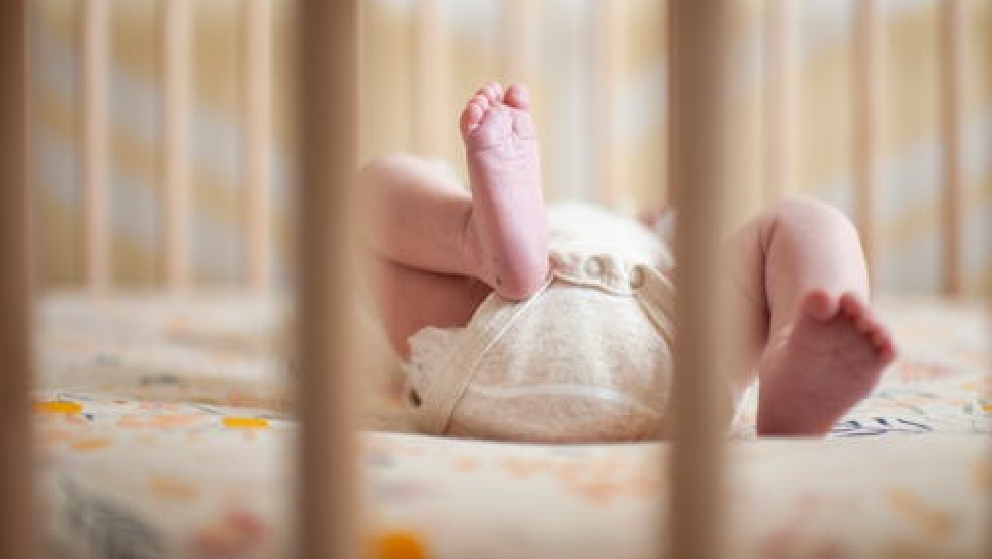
Comparing how far the crib slat at x=952, y=126 and the diaper cover at x=553, y=357 are from the camera, the nearer is the diaper cover.
From the lens, the crib railing at x=519, y=43 is about 1.133 m away.
